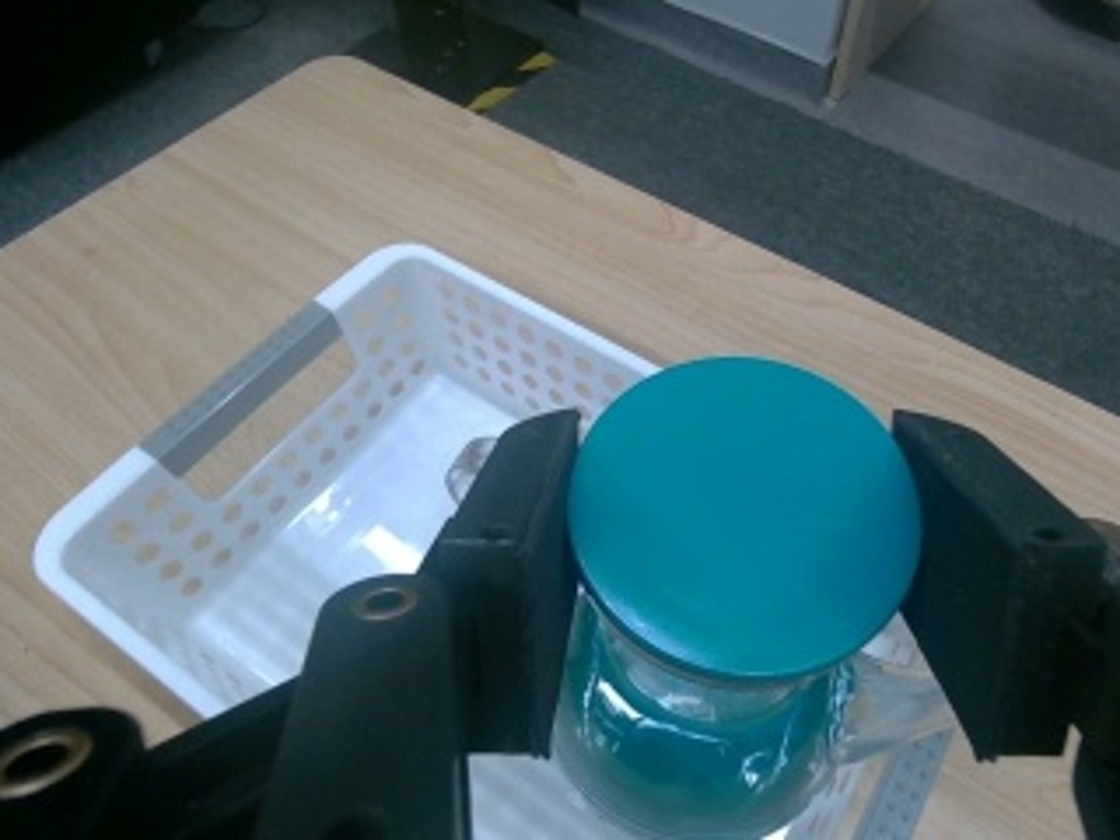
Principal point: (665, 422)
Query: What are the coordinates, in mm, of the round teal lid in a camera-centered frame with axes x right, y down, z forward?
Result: [9, 7, 84]
